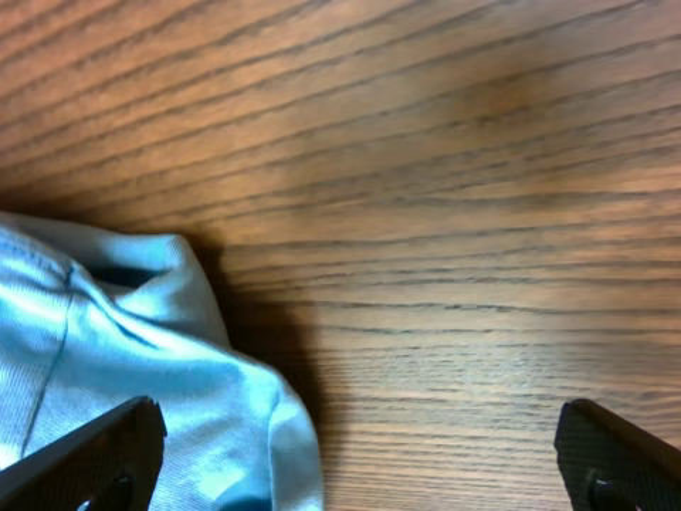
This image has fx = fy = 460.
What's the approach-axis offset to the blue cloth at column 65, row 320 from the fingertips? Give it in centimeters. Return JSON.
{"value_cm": 4.8}
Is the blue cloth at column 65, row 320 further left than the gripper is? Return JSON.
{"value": true}
